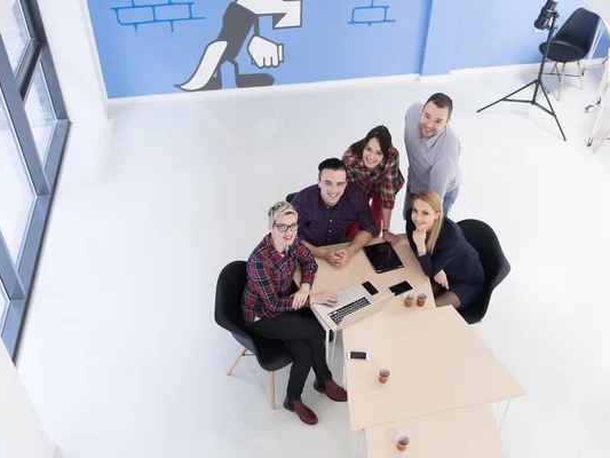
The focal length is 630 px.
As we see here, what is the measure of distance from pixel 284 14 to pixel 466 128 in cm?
240

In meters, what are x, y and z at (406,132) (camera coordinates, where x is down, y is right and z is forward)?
(-0.70, 0.74, 4.55)

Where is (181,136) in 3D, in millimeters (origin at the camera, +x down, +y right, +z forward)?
(-1009, -1354, 6827)

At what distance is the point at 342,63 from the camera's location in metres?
7.53

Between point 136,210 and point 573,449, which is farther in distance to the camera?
point 136,210

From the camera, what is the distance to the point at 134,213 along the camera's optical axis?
5812mm

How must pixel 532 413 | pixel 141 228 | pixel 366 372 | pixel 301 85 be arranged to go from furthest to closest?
pixel 301 85
pixel 141 228
pixel 532 413
pixel 366 372

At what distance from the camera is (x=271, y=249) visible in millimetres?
3741

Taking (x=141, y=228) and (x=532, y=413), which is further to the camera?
(x=141, y=228)

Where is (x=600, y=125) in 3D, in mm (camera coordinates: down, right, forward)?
(-1158, 3299, 7041)

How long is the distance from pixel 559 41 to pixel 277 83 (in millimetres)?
3334

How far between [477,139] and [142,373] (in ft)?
14.3

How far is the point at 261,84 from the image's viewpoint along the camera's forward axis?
7.49 m

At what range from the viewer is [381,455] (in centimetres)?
314

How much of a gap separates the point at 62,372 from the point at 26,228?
1.65 m

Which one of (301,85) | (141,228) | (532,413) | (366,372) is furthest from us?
(301,85)

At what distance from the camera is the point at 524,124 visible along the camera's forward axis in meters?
7.06

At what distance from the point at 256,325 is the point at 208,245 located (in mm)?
1708

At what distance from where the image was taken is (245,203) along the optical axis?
5.95 m

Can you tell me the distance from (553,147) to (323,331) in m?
4.00

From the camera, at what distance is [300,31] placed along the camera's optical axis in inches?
282

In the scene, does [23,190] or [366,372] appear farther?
[23,190]

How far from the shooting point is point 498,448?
3192 millimetres
